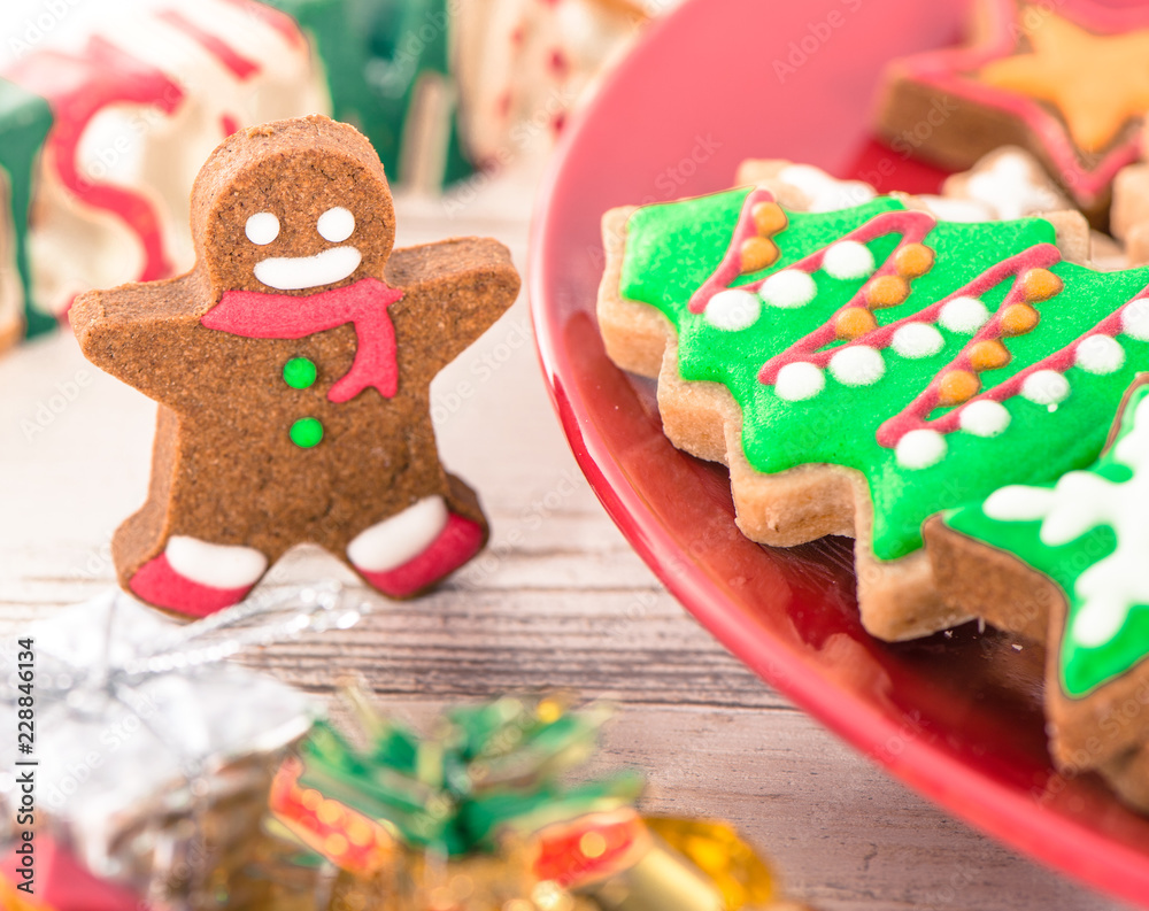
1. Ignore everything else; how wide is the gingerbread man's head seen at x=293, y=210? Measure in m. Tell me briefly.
Just about 0.028 m.
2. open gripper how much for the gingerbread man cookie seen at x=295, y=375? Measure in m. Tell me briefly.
Roughly 0.072 m.
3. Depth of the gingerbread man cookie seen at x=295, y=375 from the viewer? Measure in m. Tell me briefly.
0.275 m, roughly.
